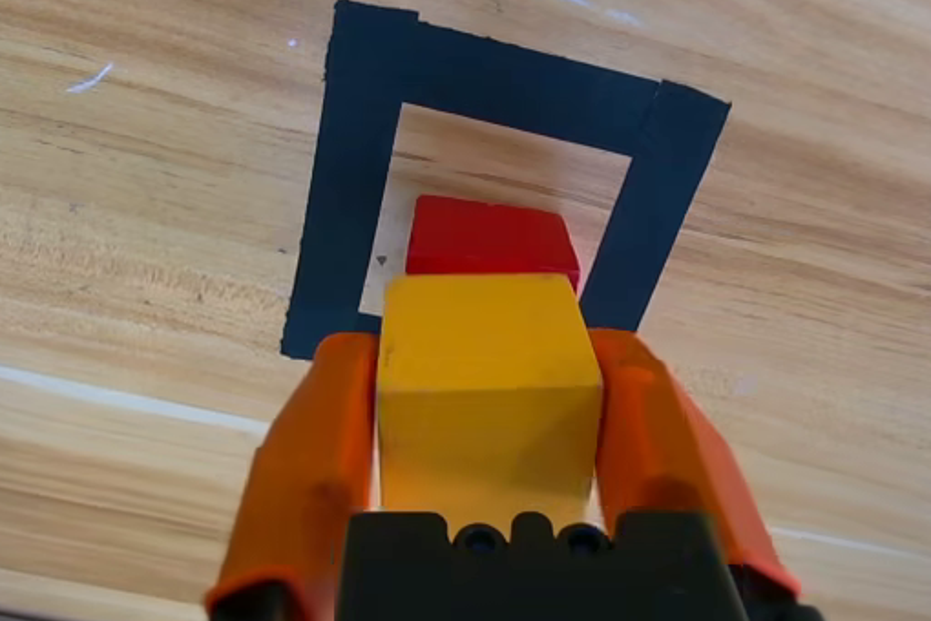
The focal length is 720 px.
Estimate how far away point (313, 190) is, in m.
0.195
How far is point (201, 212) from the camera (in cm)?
19.8
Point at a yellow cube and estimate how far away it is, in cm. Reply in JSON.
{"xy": [490, 375], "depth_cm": 12.6}
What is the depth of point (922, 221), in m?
0.197
